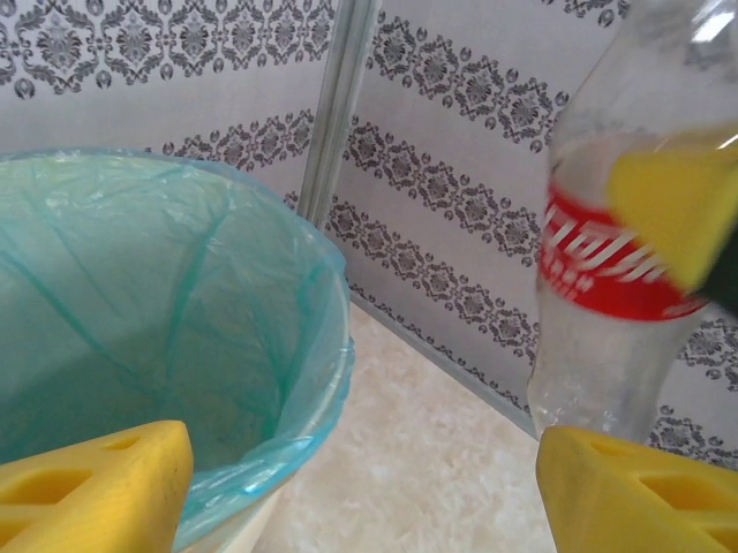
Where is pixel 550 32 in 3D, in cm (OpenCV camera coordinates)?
(19.1, -25.0, 45.4)

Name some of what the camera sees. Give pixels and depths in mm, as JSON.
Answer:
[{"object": "red label", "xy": [601, 266], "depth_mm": 152}]

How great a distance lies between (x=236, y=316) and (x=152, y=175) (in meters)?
0.129

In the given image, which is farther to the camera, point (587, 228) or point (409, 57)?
point (409, 57)

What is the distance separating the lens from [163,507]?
8.2 cm

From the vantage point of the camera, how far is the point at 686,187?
0.378 ft

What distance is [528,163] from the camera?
52.4cm

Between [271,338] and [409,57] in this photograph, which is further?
[409,57]

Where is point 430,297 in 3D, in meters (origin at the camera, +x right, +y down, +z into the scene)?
(0.106, 0.027, 0.697)

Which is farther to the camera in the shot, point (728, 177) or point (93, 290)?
point (93, 290)

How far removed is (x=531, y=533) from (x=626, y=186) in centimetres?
49.6

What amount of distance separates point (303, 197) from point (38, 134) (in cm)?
39.8

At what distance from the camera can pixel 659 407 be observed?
1.830 ft

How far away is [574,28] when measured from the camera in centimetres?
44.1

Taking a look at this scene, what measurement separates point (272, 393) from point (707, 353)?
0.474m

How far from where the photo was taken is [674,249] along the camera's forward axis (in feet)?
0.393

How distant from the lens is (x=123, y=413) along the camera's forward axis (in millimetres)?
432

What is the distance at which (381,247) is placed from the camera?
2.332 feet
